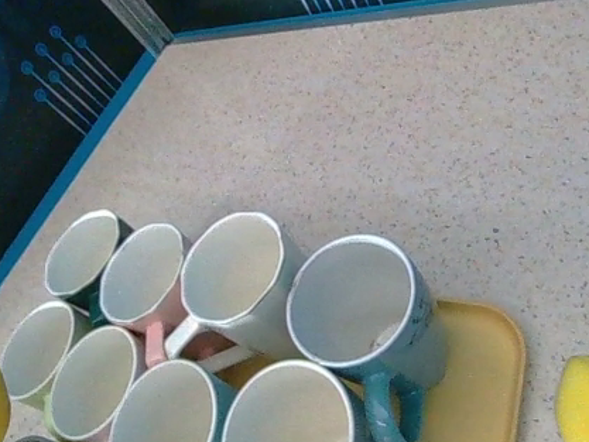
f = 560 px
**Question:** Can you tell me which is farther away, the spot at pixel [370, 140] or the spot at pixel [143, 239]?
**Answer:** The spot at pixel [370, 140]

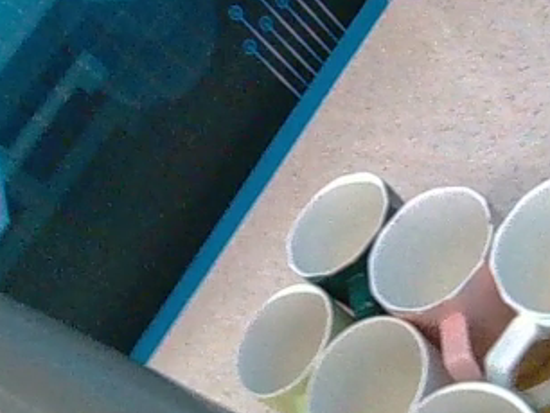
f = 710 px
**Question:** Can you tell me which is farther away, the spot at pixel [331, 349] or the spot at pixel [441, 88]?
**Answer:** The spot at pixel [441, 88]

